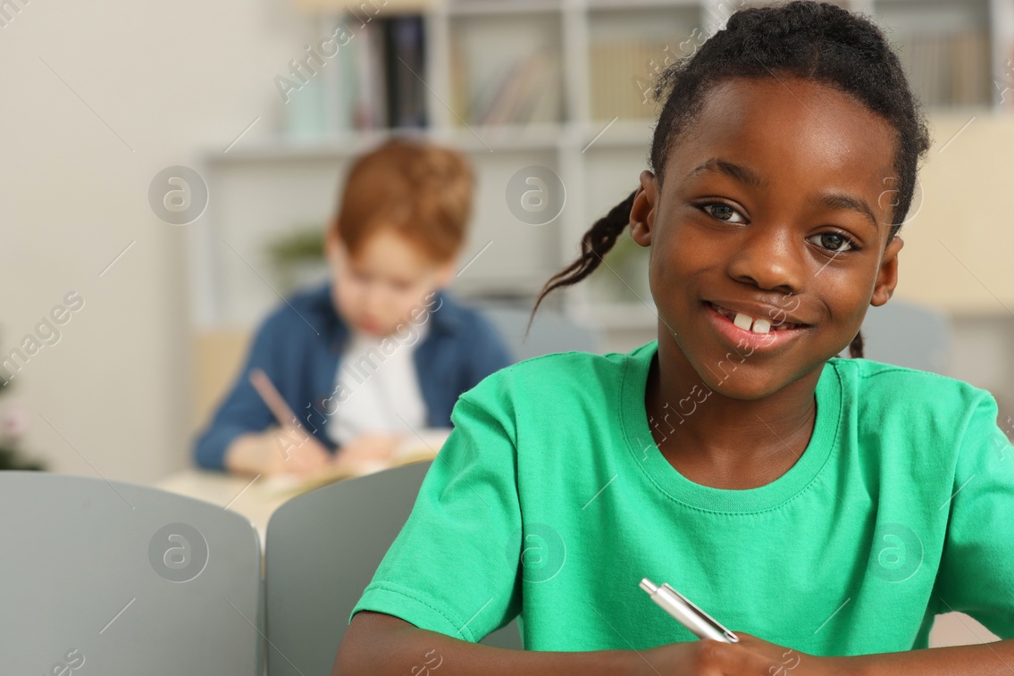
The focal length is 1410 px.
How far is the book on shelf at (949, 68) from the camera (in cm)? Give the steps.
Edges: (898, 52), (989, 52)
True span ≈ 29.0 cm
Span in pixels = 989 − 898 = 91 px
Depth = focal length × true span / span in pixels = 1410 × 29.0 / 91 = 449.3 cm
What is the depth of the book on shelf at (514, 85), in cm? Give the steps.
Edges: (453, 85), (561, 85)
True span ≈ 35.2 cm
Span in pixels = 561 − 453 = 108 px
Depth = focal length × true span / span in pixels = 1410 × 35.2 / 108 = 459.6 cm
